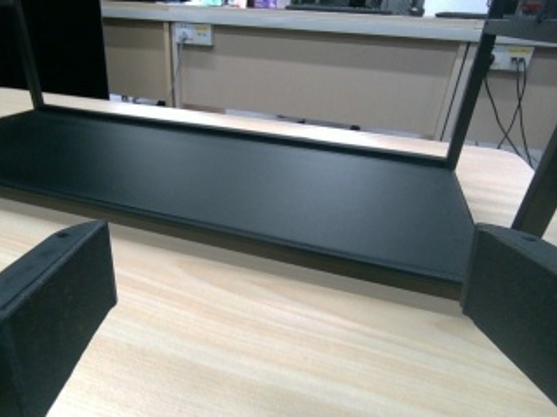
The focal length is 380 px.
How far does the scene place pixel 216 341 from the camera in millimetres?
185

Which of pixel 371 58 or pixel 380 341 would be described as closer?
pixel 380 341

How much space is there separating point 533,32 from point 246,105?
61.73 inches

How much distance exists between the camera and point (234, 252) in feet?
0.83

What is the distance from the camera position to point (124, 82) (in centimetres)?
182.5

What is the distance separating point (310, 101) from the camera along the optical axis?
1.62 metres

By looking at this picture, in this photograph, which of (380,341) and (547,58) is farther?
(547,58)

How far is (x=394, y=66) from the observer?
146.8 centimetres

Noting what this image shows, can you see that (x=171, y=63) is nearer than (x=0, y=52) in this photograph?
No

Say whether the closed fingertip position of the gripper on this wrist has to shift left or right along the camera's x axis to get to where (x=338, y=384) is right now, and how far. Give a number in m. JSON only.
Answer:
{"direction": "right", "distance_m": 0.026}

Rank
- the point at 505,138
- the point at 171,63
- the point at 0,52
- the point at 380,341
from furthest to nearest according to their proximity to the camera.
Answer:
the point at 171,63 > the point at 505,138 > the point at 0,52 > the point at 380,341

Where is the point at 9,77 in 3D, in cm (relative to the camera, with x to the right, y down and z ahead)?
(-96.7, -47.3, 129.0)

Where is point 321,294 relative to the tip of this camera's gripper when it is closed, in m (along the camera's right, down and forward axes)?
(0.023, 0.043, 0.110)

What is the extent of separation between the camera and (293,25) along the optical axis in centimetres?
149.0

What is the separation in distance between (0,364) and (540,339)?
9.7cm

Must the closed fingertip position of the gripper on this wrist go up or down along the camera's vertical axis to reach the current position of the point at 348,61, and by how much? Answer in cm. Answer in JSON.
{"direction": "up", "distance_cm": 58.5}

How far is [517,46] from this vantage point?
1.34m

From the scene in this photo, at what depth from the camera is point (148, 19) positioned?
5.388 feet

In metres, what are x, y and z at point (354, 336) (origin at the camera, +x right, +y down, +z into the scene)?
(0.038, 0.066, 0.197)

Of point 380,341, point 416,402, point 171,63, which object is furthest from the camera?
point 171,63

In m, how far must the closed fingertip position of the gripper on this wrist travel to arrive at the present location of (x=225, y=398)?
0.09

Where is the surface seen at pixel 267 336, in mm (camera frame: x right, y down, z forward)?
(-6, 65, 191)

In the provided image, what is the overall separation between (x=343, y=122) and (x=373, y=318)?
1.48 metres

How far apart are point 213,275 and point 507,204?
0.27 m

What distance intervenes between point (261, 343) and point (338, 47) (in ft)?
4.93

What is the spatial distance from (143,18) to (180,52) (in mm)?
207

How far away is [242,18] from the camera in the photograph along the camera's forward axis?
1532 millimetres
